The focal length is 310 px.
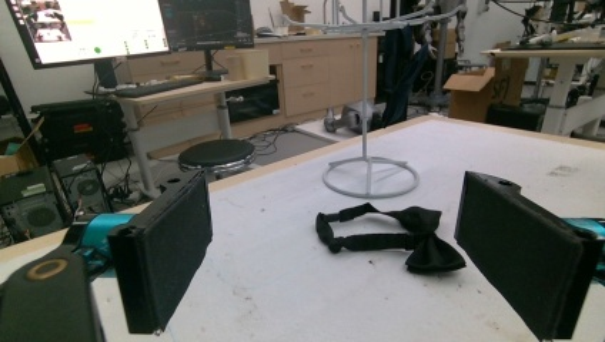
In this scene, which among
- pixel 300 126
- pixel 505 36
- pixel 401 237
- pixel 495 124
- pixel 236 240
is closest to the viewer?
pixel 401 237

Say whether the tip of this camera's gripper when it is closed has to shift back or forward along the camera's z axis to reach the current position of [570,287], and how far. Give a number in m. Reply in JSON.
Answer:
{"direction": "back", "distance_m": 0.055}

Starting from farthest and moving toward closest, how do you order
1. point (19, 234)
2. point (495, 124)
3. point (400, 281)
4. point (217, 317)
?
point (495, 124)
point (19, 234)
point (400, 281)
point (217, 317)

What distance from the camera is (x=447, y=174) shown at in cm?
44.7

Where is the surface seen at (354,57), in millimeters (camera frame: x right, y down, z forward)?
(524, -1152, 3135)

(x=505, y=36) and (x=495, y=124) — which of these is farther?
(x=505, y=36)

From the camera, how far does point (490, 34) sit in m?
3.901

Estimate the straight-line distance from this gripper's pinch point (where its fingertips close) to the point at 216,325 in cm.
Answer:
17.8

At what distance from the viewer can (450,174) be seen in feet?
1.465

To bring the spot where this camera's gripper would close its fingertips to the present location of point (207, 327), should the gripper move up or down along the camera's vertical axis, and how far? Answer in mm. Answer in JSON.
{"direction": "down", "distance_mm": 110}

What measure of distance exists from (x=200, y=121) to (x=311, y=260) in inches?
72.10

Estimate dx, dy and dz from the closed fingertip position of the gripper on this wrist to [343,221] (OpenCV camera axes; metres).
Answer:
(0.036, 0.049, 0.236)

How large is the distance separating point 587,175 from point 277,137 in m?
2.498

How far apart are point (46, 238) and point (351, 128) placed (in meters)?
2.396

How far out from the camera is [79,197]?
1.401 meters

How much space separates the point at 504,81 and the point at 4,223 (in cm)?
274.2

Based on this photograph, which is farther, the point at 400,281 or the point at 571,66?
the point at 571,66

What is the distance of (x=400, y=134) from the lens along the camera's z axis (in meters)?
0.628

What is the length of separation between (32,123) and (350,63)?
2.681m

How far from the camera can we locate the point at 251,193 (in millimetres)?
430

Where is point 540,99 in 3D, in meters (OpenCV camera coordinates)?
(2.251, -0.686, 2.916)

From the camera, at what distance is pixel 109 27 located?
138.8 cm

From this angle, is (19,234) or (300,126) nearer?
(19,234)

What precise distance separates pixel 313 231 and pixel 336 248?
0.149 ft

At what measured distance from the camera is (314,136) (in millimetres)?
2725

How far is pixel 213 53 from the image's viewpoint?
1.891 metres

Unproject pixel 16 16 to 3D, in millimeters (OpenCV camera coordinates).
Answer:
(-1069, -579, 1154)
